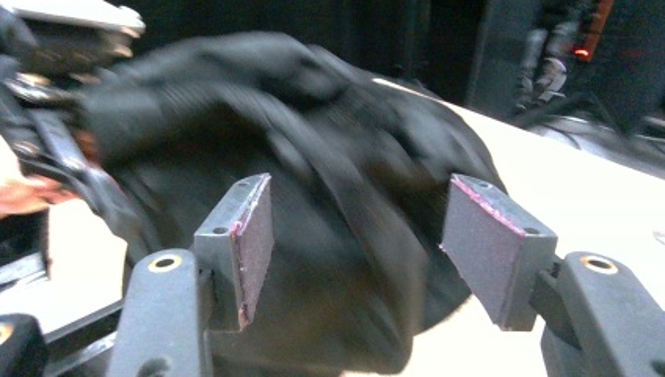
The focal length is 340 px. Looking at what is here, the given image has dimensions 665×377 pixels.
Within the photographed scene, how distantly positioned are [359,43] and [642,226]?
975 millimetres

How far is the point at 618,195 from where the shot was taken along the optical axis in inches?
14.23

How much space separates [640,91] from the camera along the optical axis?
3.817 feet

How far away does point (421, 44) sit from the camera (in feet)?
3.489

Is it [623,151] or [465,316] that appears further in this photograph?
[623,151]

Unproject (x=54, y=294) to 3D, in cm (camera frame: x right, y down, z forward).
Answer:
(-27.2, 10.5, 33.2)

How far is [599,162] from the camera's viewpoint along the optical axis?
1.344 ft

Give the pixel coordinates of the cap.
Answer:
[314,195]

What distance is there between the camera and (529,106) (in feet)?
4.559

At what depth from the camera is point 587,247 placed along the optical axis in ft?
1.023

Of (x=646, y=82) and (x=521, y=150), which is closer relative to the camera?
(x=521, y=150)

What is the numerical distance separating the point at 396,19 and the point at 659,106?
3.070ft

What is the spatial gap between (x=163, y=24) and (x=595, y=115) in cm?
160.1

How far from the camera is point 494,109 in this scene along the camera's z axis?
3.836ft

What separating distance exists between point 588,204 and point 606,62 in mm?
1283

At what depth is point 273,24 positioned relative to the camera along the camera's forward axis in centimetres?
98.2

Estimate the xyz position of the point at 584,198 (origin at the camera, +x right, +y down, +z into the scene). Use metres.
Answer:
(0.276, 0.011, 0.362)

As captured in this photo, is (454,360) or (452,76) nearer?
(454,360)
